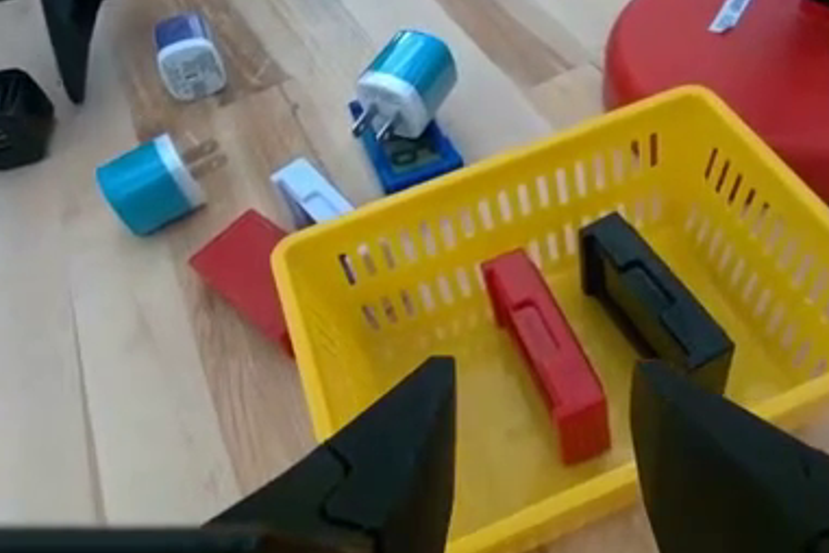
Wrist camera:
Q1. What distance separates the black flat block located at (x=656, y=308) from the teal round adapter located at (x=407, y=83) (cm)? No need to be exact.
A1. 14 cm

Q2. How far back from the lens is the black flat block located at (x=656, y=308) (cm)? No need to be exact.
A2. 21 cm

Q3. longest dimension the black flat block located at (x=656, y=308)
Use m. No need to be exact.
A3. 0.07 m

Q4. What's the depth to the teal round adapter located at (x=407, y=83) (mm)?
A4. 288 mm

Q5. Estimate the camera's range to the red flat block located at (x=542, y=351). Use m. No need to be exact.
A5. 0.21 m

